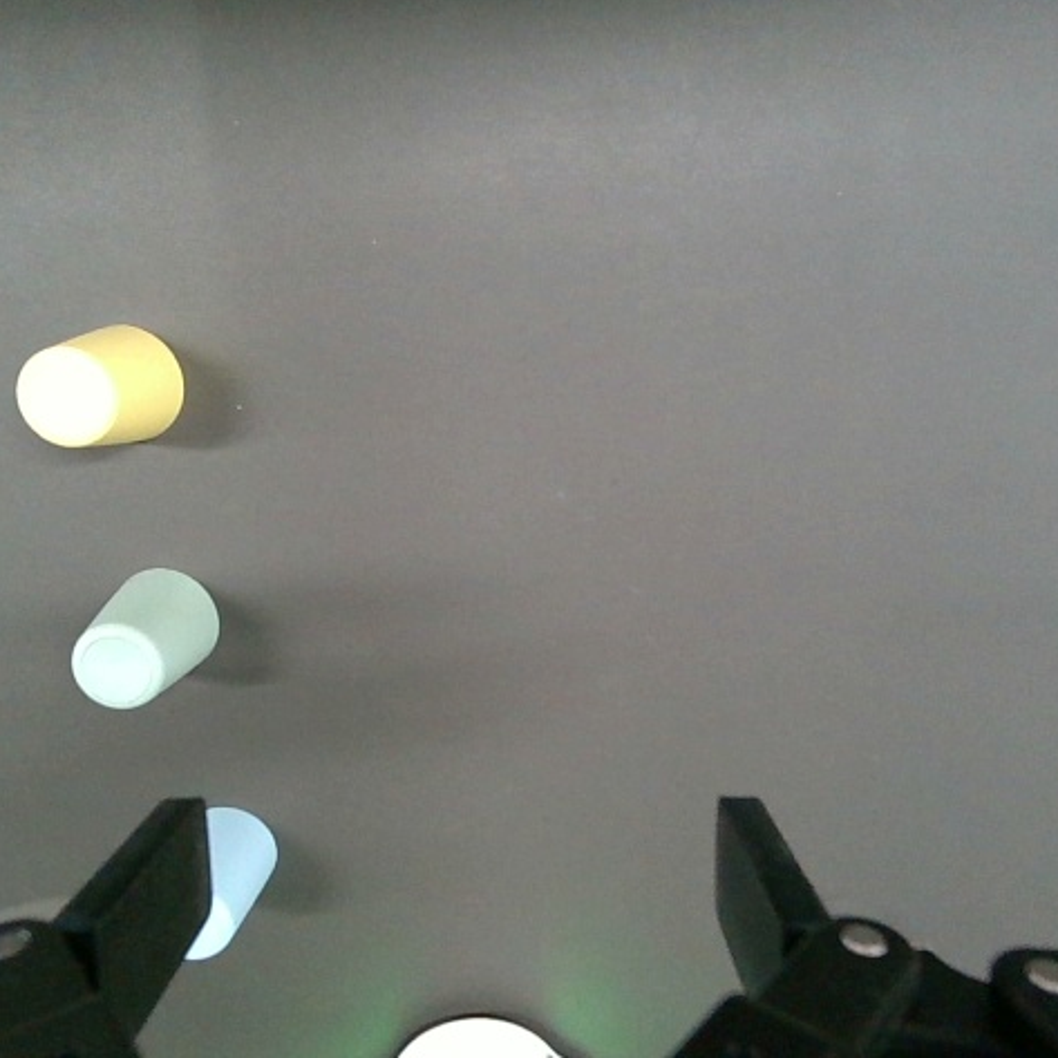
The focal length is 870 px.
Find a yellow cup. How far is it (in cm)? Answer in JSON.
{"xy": [106, 388], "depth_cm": 48.8}
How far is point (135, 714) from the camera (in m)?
0.625
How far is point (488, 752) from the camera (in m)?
0.639
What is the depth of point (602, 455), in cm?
58.4
